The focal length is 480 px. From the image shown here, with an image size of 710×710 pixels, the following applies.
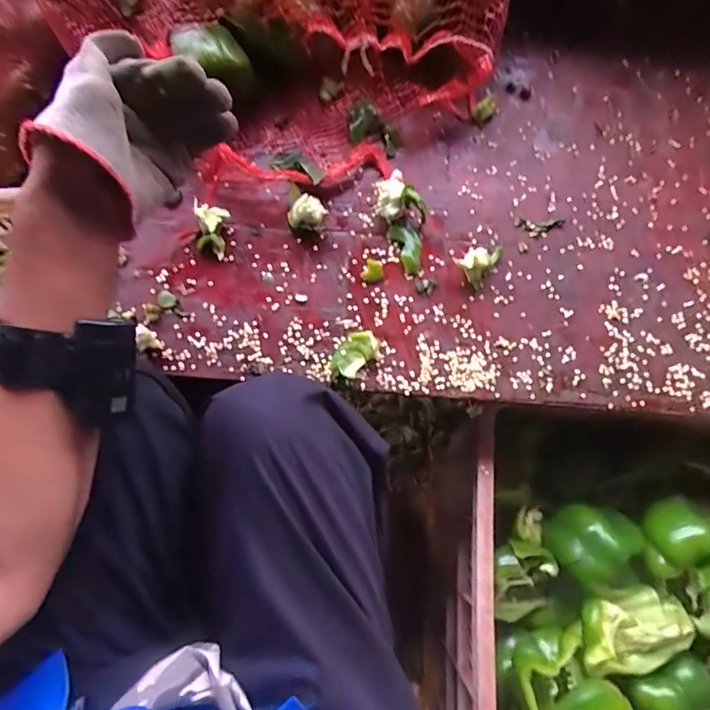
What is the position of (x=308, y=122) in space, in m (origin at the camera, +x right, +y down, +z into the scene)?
(-0.052, -0.262, 0.546)

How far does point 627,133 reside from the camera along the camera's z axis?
521 millimetres

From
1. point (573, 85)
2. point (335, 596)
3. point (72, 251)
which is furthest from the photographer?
point (573, 85)

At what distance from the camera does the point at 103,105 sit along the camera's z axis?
297 mm

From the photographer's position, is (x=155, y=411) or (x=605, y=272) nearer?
(x=155, y=411)

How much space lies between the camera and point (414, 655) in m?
0.628

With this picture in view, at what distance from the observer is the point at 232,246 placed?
1.625 feet

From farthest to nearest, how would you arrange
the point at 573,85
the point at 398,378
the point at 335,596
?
the point at 573,85 > the point at 398,378 > the point at 335,596

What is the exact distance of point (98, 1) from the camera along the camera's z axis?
0.594 metres

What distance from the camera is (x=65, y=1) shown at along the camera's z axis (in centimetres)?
63.8

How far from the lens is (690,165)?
513mm

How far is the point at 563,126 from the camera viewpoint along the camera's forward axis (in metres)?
0.524

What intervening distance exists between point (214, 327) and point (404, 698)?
35.6 cm

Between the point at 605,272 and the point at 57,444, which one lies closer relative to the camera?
the point at 57,444

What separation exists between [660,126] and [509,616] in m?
0.548

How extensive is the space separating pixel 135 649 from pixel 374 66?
58.5 cm

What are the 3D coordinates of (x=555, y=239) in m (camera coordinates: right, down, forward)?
(0.203, -0.117, 0.490)

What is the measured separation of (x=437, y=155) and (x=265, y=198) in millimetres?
189

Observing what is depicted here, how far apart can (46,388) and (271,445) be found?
0.155 m

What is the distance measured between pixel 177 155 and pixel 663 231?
465mm

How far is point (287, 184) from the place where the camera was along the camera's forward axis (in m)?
0.498

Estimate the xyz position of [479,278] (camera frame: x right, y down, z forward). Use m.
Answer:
(0.123, -0.076, 0.479)

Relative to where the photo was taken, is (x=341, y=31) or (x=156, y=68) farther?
(x=341, y=31)
